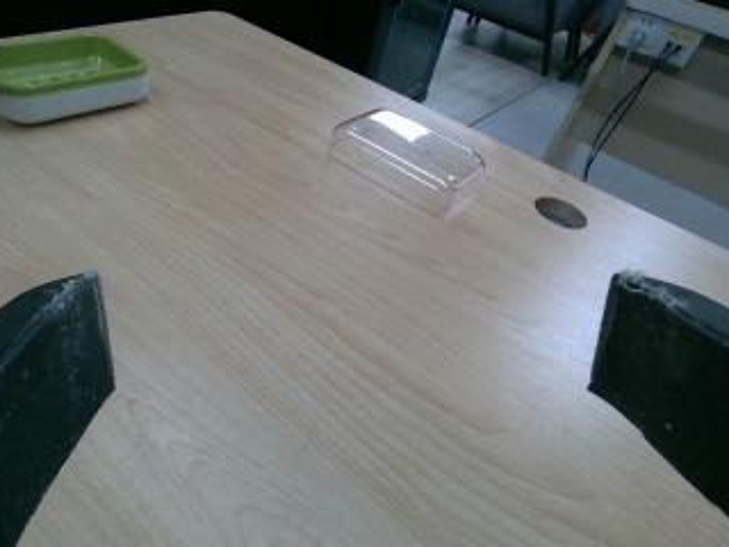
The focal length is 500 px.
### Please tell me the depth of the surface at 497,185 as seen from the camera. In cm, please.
48.6

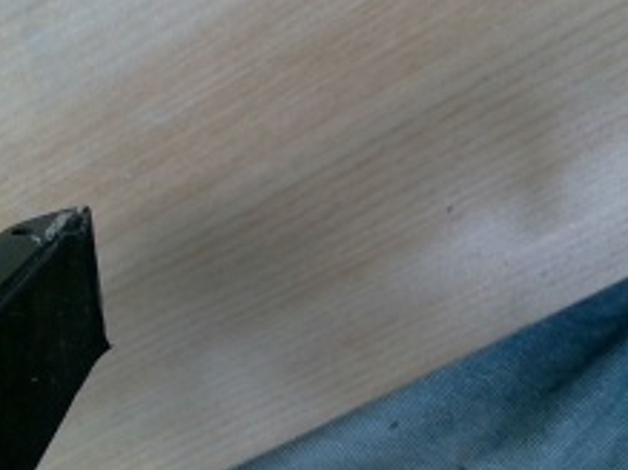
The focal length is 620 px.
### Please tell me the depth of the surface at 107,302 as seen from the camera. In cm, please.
12.3

